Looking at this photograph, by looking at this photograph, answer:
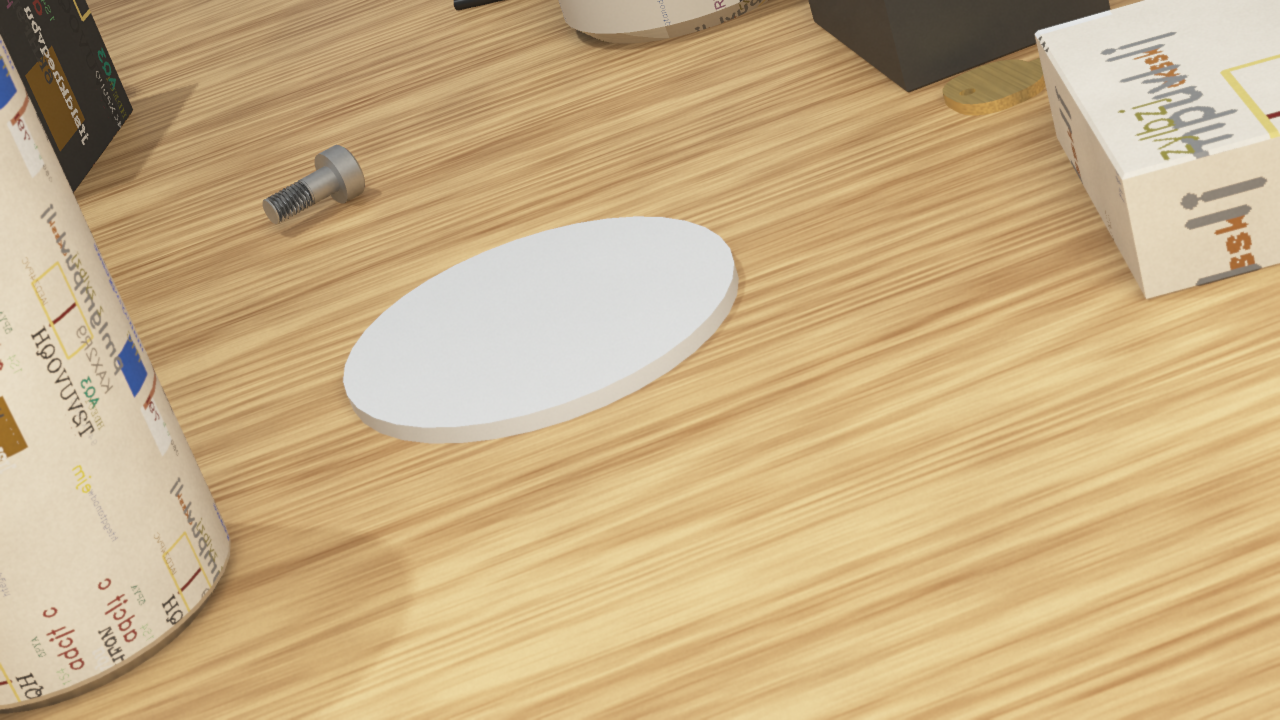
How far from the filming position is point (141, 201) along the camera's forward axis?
62.3 centimetres

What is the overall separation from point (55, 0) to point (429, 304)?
0.827 ft

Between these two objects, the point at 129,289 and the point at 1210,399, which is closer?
the point at 1210,399

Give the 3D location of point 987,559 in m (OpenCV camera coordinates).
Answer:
(0.057, 0.033, 0.339)

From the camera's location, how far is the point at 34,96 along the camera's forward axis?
2.088 ft

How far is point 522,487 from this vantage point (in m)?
0.404

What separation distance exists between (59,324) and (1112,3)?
0.969 ft

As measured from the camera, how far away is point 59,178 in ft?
1.218

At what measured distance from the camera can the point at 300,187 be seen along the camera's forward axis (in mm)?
561

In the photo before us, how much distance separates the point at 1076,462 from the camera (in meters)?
0.356

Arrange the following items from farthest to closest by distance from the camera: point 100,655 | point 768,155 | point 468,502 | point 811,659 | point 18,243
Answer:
point 768,155 → point 468,502 → point 100,655 → point 18,243 → point 811,659

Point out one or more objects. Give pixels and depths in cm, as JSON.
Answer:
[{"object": "coaster", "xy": [541, 330], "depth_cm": 45.4}]

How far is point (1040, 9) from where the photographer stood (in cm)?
52.1

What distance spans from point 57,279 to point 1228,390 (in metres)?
0.206

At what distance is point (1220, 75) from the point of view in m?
0.410

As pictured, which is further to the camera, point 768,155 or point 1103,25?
point 768,155

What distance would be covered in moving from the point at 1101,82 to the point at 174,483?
0.663ft

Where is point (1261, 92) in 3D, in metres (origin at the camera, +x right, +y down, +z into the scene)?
(0.120, -0.051, 0.398)
